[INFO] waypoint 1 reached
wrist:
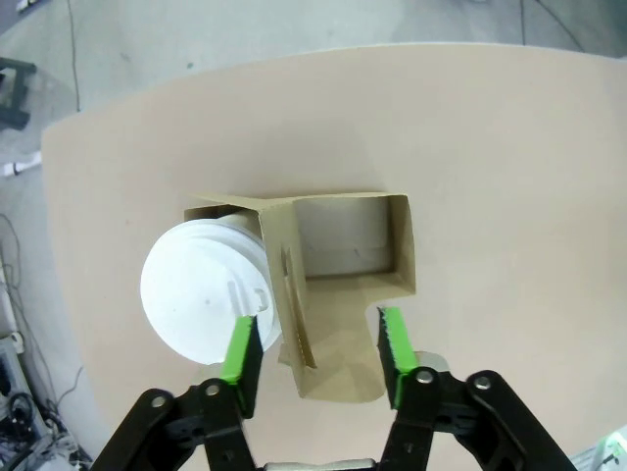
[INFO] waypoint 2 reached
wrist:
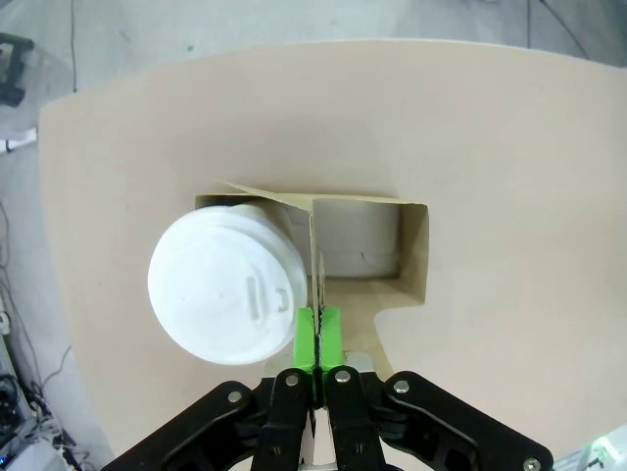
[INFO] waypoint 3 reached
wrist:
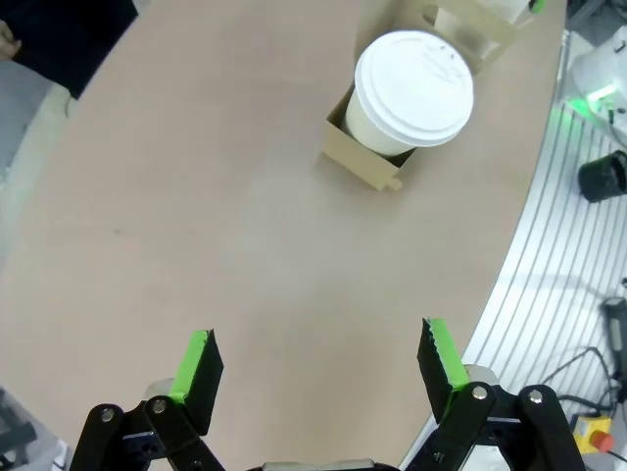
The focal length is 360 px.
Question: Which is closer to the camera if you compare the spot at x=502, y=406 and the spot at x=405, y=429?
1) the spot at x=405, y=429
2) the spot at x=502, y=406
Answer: 2)

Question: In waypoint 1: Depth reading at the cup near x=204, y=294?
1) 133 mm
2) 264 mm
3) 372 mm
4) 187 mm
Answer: 4)

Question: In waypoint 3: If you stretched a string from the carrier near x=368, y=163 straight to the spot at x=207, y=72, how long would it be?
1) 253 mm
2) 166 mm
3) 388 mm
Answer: 1)

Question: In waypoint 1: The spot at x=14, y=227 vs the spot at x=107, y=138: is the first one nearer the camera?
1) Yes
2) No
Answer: 2)

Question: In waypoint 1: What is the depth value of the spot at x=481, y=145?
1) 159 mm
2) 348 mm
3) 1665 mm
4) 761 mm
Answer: 2)

